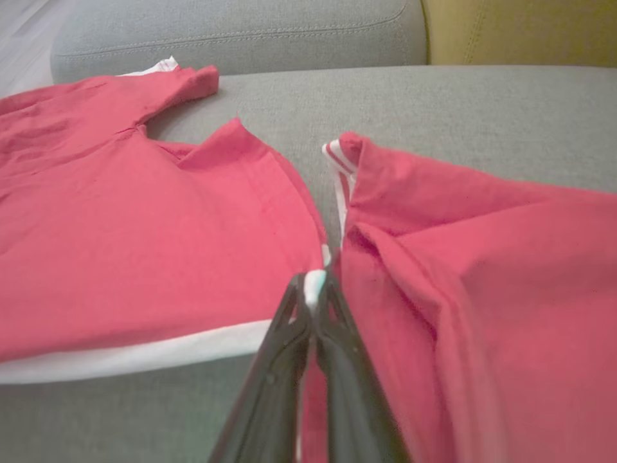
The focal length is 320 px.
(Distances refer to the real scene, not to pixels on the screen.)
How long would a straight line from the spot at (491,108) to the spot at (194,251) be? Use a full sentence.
The segment joining the spot at (491,108) and the spot at (194,251) has a length of 23.5 centimeters.
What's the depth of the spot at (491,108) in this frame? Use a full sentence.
From where the picture was taken, the spot at (491,108) is about 24.1 centimeters away.
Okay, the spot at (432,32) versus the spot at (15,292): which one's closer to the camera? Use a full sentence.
Of the spot at (432,32) and the spot at (15,292), the lower depth value goes to the spot at (15,292).
